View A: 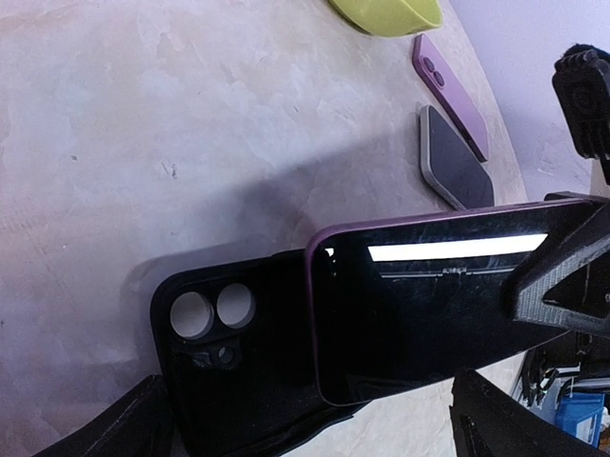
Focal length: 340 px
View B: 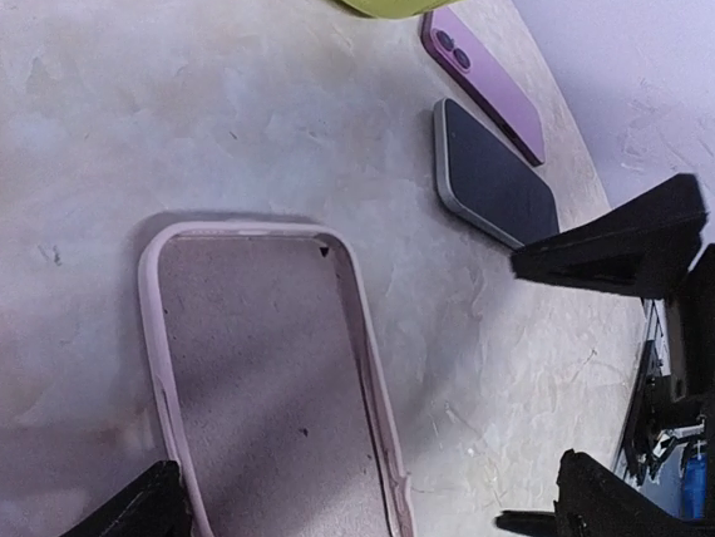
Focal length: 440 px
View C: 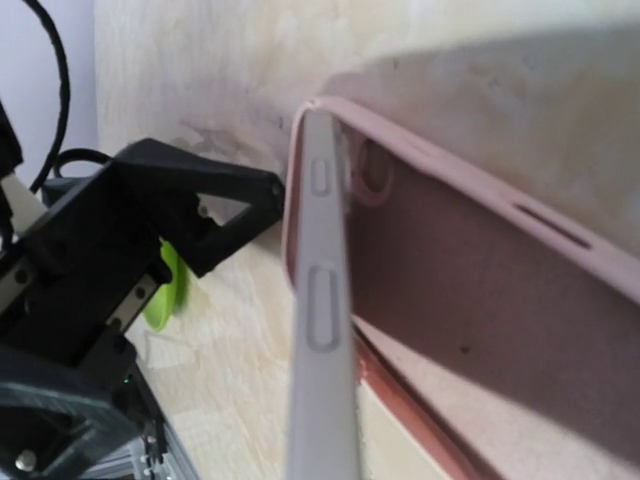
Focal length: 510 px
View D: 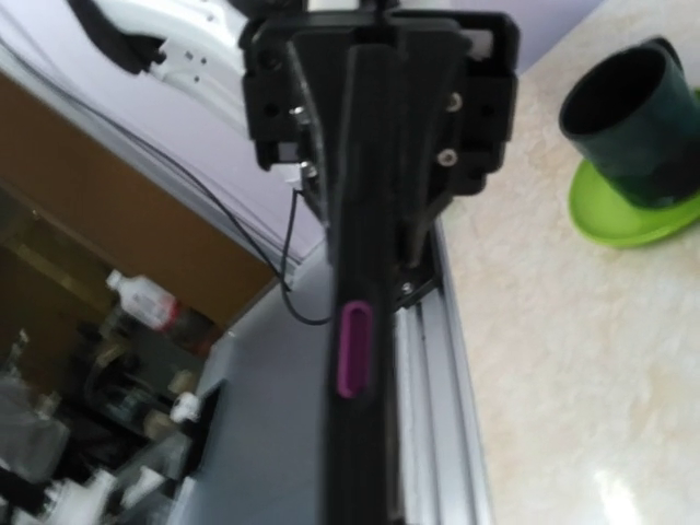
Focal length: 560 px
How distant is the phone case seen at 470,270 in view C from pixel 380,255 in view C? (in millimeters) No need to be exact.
36 millimeters

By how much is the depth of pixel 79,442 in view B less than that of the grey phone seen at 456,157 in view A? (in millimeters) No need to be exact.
169 millimeters

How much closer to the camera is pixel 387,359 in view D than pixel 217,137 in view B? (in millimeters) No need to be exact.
47 millimeters

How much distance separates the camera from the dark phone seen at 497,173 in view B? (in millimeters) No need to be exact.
255 millimeters

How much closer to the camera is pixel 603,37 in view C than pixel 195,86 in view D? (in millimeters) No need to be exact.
405 millimeters

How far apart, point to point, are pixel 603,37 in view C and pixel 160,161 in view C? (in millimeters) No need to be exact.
163 millimeters

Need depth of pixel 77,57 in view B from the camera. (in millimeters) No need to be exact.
111 millimeters

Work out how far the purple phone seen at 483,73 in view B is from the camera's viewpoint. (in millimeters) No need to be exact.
295 millimeters

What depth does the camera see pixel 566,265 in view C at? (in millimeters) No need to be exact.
100 millimeters

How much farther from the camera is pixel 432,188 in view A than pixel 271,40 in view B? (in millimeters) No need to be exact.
68 millimeters

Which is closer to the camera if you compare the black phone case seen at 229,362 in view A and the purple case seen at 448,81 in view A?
the black phone case

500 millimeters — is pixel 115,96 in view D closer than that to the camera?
no

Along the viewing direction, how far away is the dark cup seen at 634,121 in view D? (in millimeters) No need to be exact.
309 millimeters

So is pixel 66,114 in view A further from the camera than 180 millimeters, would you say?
no

